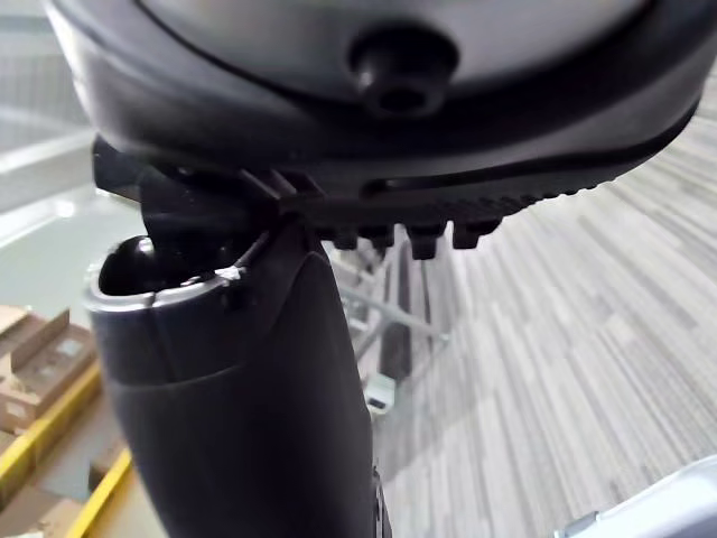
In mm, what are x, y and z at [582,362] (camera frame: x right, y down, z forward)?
(507, 206, 794)

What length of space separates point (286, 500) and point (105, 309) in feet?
0.169

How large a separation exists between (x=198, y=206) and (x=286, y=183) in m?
0.017

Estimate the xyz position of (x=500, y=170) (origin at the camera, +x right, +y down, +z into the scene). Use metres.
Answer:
(0.025, -0.020, 0.064)

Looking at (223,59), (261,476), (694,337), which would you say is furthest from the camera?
(694,337)

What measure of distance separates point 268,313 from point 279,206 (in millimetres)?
22

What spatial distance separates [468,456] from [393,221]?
1.069 meters

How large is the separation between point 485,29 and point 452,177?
2.7cm

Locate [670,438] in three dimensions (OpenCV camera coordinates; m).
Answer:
(0.530, 0.285, 0.580)

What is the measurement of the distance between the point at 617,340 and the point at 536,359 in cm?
21.0

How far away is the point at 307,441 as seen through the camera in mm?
71

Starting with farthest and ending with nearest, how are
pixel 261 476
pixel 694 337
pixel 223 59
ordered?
pixel 694 337
pixel 261 476
pixel 223 59

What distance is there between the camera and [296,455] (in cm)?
7.0

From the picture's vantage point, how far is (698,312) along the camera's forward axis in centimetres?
63.0

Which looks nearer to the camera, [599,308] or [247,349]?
[247,349]

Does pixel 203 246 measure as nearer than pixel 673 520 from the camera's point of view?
Yes

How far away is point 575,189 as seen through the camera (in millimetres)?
73

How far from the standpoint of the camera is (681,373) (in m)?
0.610

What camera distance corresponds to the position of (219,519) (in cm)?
6.7

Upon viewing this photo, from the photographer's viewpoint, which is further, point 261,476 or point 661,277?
point 661,277

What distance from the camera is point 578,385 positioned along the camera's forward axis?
780 mm

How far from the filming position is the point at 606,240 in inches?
34.49

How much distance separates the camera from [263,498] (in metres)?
0.069
